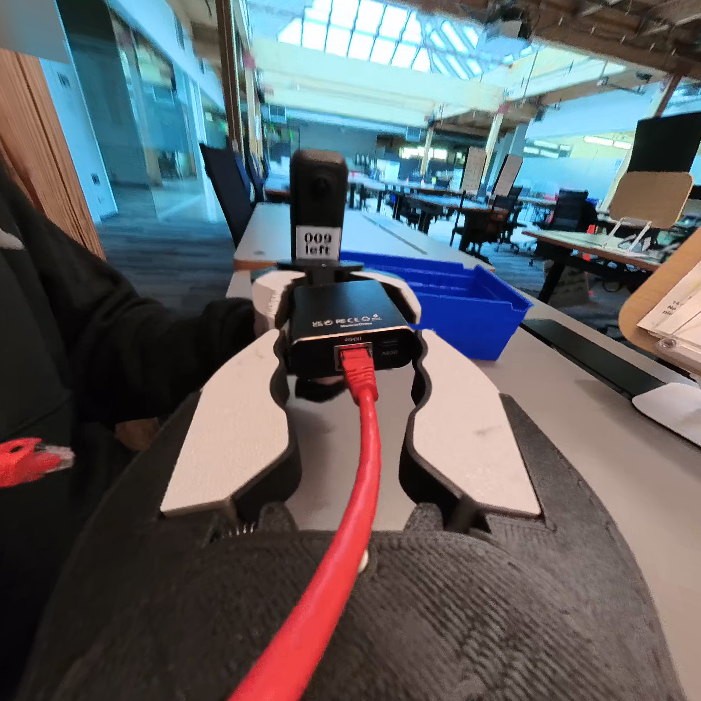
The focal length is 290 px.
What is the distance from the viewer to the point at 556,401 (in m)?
0.399

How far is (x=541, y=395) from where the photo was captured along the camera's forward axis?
405mm

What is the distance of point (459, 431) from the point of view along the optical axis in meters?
0.078

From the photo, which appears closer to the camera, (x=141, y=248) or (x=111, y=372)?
(x=111, y=372)

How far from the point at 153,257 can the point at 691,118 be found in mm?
3873

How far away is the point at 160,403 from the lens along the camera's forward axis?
1.003 feet

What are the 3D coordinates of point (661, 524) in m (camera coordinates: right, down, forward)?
(0.274, 0.153, 0.259)

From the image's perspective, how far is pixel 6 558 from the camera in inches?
6.32

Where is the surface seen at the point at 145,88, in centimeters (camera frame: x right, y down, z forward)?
(-299.9, -383.7, 430.2)

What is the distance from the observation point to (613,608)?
47mm

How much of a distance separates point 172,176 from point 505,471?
651.9cm

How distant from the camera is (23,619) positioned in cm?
16.2

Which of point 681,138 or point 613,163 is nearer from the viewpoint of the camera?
point 681,138

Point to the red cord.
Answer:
(371, 440)

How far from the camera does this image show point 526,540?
0.056 meters

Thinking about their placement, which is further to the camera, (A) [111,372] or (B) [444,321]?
(B) [444,321]

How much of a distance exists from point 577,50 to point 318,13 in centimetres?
403.3

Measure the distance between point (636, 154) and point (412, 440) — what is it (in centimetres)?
225.4
